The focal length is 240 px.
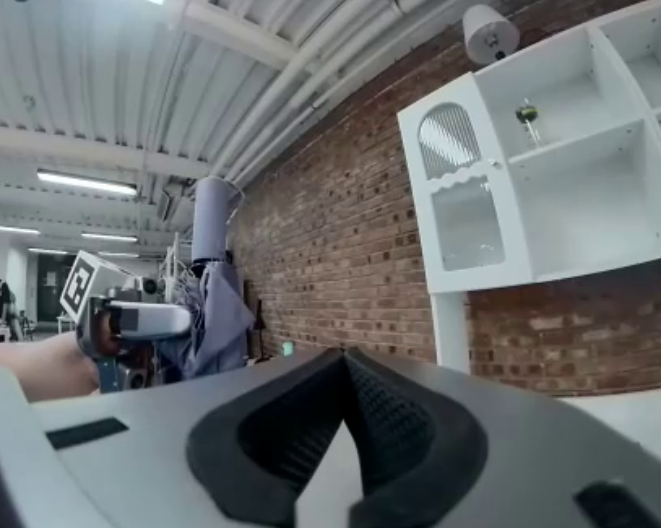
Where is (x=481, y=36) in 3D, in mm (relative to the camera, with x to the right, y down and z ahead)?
(533, -797, 559)

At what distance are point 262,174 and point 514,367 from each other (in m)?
2.438

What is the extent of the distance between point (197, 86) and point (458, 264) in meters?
2.187

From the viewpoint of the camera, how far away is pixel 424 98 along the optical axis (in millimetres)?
673

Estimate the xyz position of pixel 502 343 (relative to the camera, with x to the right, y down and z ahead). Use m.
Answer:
(0.636, 0.314, 0.789)

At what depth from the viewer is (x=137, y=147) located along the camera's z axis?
214.0cm

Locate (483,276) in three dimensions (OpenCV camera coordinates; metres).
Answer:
(0.398, 0.041, 0.577)

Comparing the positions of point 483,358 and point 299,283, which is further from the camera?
point 299,283

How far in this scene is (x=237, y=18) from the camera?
99.5 centimetres

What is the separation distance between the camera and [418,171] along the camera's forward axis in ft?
2.333

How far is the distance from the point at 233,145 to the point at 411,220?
5.124 feet

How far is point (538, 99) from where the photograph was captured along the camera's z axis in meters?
0.544

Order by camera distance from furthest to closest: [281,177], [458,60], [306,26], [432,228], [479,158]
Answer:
[281,177]
[306,26]
[458,60]
[432,228]
[479,158]

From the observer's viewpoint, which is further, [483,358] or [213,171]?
[213,171]

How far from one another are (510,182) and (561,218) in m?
0.278

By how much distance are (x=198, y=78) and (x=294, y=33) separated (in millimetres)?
826

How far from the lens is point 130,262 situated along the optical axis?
193.18 inches

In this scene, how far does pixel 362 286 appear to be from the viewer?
1.321 meters

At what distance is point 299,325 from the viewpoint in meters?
1.777

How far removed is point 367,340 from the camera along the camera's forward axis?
1.300 metres

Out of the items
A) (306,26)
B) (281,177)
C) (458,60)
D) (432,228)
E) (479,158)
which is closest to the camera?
(479,158)

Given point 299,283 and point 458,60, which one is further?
point 299,283

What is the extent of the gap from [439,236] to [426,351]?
0.613 meters
